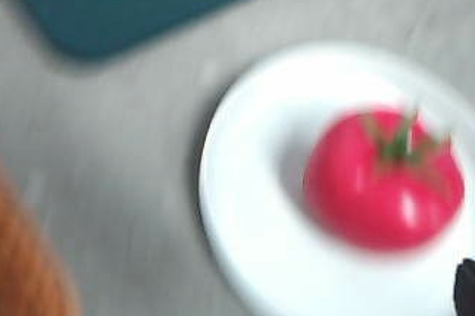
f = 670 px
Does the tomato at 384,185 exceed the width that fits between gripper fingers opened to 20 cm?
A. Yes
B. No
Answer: B
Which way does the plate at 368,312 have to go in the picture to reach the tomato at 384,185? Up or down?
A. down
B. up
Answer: B
